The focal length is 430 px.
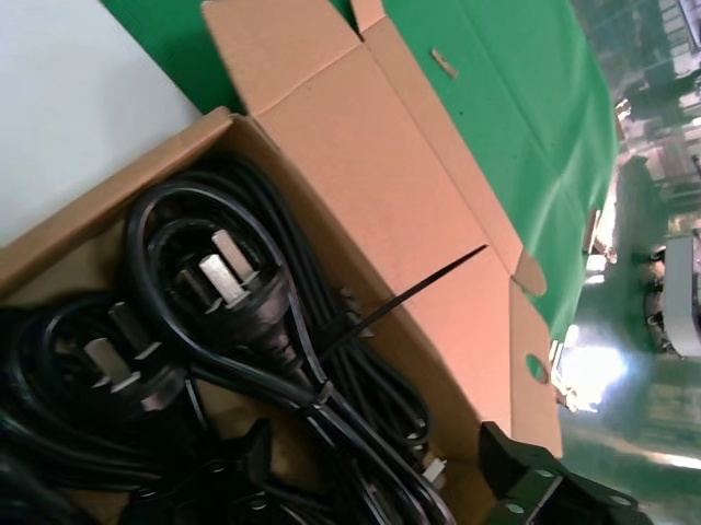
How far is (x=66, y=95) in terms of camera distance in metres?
0.173

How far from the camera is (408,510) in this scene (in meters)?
0.198

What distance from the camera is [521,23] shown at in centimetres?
47.9

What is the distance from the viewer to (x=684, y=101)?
4255 mm

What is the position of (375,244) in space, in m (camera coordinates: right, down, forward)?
(0.011, -0.011, 0.220)

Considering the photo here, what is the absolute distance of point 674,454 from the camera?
3014mm

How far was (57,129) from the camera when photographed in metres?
0.169

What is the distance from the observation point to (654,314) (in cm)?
312.5

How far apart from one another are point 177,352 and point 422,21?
1.099ft

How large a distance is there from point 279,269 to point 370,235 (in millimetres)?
66

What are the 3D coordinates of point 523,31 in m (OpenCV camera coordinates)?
(0.191, -0.263, 0.476)

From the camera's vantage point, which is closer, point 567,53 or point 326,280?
point 326,280

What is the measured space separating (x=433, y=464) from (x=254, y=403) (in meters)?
0.122

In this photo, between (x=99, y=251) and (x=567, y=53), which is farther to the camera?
(x=567, y=53)

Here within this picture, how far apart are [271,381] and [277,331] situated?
19 mm

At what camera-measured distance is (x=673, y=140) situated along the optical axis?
13.036 feet

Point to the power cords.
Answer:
[253,329]

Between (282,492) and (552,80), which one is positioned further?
(552,80)
